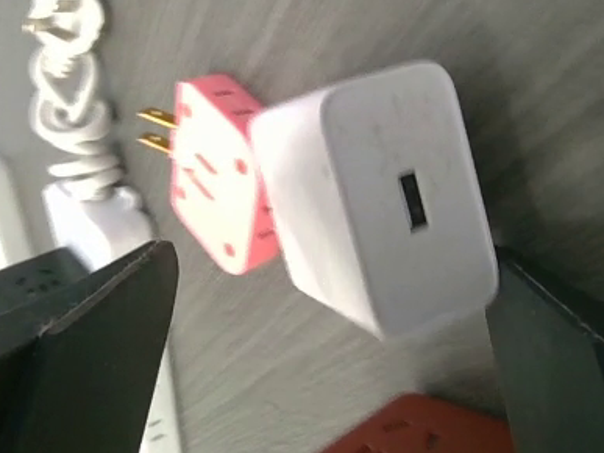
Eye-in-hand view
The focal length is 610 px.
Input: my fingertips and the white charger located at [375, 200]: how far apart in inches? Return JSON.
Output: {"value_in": 1.4}
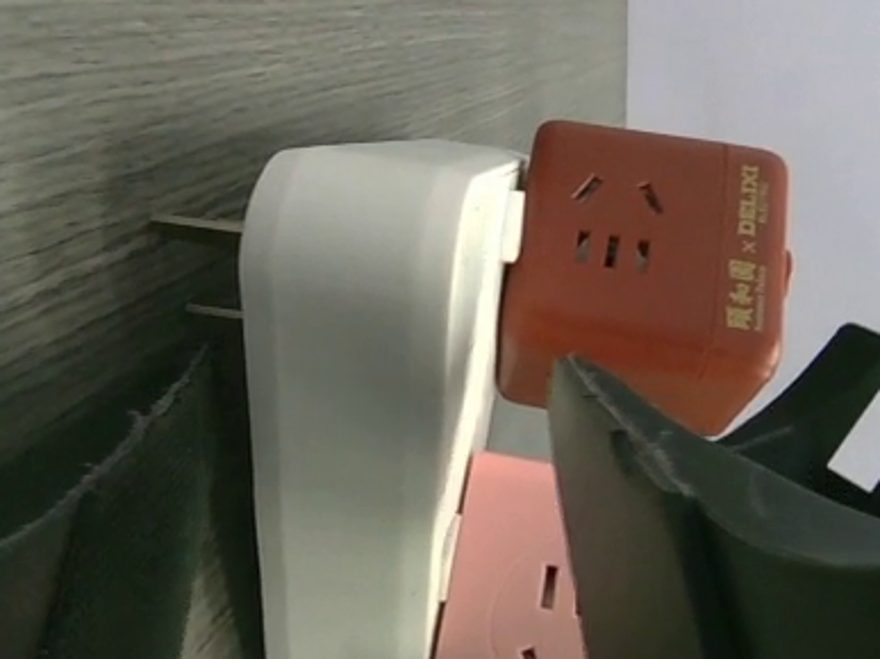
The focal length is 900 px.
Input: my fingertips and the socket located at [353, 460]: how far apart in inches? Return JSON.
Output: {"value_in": 0.8}
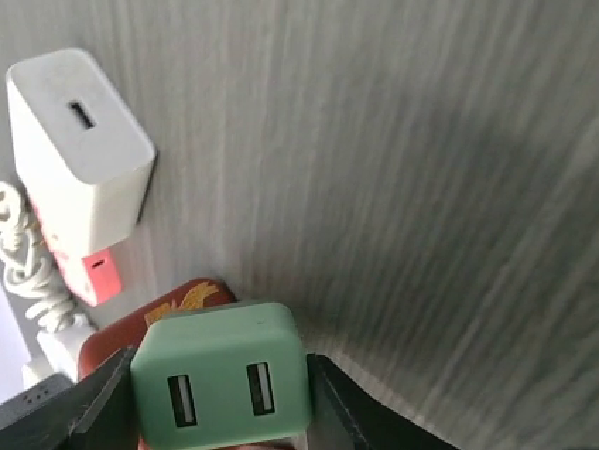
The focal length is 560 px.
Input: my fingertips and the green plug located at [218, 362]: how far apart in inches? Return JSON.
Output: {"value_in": 1.1}
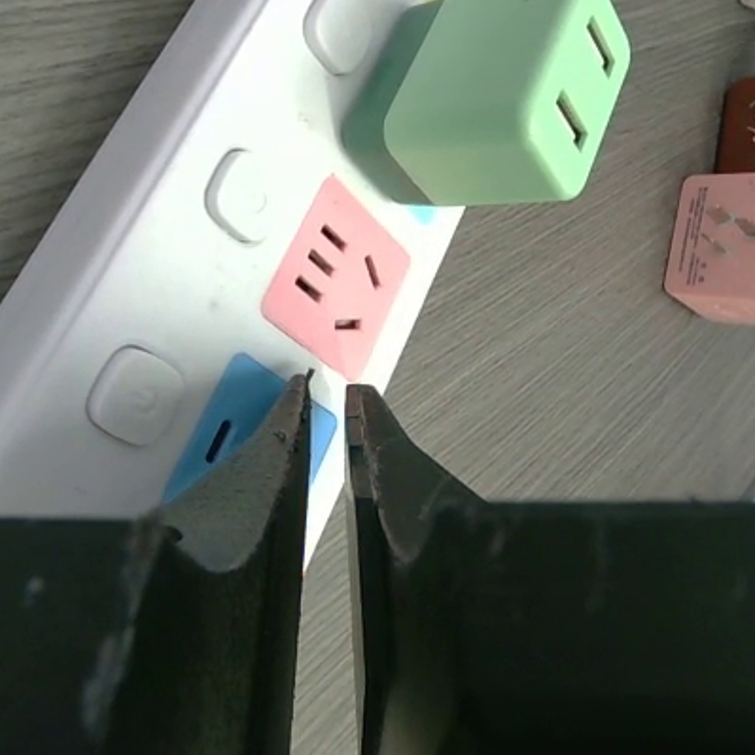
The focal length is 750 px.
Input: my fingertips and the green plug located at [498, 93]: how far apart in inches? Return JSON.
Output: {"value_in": 2.6}
